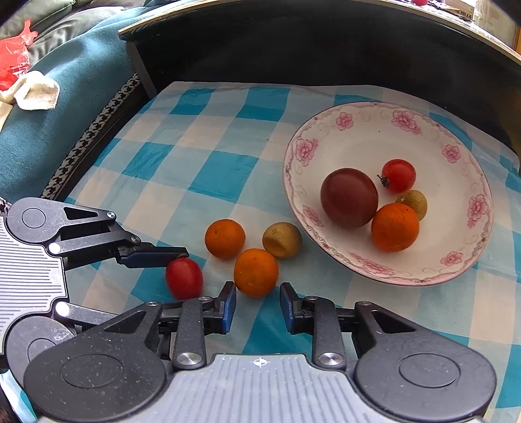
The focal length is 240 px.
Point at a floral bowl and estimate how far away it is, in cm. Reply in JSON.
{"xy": [359, 135], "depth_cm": 20.9}
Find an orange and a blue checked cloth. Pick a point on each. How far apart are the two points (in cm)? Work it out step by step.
Orange: pixel (256, 270), depth ≈ 15.3 cm
Blue checked cloth: pixel (199, 157), depth ≈ 24.9 cm
Offset in the image plane ≈ 12.2 cm
Depth offset = 24.9 - 15.3 = 9.6 cm
Total distance = √(offset in the image plane² + depth offset²) = √(12.2² + 9.6²) = 15.5 cm
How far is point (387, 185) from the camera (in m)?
0.17
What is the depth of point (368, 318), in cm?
7.5
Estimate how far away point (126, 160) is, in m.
0.27
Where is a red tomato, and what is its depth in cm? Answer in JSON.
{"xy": [183, 275], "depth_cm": 16.4}
